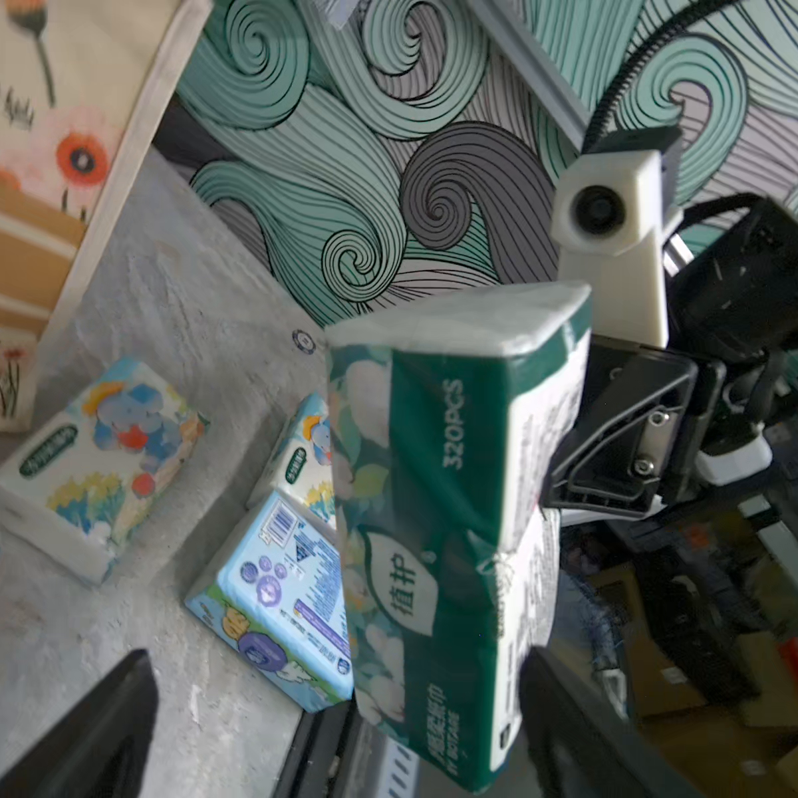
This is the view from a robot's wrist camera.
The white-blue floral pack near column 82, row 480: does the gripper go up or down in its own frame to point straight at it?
down
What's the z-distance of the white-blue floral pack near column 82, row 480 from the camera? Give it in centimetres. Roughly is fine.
30cm
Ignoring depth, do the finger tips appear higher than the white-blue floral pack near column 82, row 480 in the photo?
no
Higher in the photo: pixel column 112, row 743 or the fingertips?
the fingertips
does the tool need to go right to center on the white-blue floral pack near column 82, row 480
no
